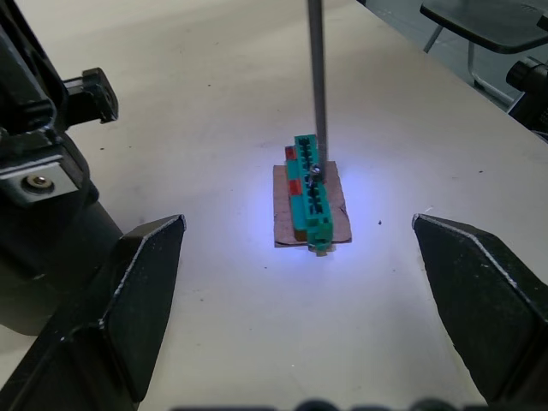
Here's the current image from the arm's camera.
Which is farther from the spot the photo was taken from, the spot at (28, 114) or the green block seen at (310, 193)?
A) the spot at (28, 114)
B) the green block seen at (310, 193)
B
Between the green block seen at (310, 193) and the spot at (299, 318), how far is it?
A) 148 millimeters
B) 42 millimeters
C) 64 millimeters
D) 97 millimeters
B
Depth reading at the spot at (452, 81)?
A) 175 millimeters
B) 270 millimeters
A
